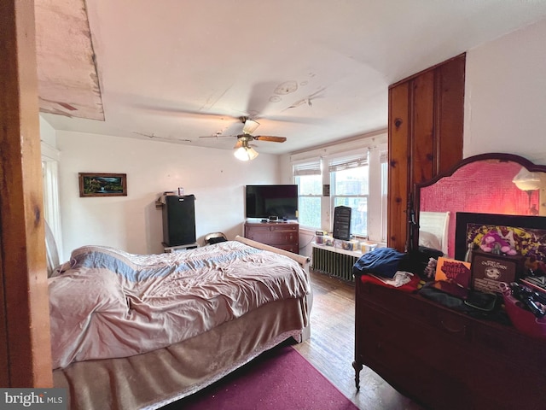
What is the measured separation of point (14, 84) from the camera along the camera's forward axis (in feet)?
1.45

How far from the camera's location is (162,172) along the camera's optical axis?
3.88 meters

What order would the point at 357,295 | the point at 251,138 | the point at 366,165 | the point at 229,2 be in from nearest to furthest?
1. the point at 229,2
2. the point at 357,295
3. the point at 251,138
4. the point at 366,165

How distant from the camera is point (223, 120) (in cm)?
271

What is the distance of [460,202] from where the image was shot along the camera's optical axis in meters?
1.50

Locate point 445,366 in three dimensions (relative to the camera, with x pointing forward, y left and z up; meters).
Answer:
(1.20, -0.93, -0.87)

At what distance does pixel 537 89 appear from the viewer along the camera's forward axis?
1.20m

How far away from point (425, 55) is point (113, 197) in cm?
414

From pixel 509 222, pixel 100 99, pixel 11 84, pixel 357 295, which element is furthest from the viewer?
pixel 100 99

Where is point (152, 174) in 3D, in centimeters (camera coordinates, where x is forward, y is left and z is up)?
(379, 204, 51)

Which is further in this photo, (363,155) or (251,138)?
(363,155)

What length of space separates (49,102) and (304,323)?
3136 millimetres

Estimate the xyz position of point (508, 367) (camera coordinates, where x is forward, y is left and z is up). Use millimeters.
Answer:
(1007, -1058, -731)

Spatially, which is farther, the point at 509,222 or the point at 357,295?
the point at 357,295

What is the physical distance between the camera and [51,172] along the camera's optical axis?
9.52 ft

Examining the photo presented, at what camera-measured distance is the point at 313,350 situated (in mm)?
2094

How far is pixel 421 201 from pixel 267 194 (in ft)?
10.5

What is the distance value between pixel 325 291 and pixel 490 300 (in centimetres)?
235

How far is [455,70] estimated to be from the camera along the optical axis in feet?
4.88

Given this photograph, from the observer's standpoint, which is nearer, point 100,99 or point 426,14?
point 426,14

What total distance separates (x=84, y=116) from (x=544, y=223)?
12.9 ft

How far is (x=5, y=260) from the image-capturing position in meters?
0.44

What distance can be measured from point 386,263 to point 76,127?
156 inches
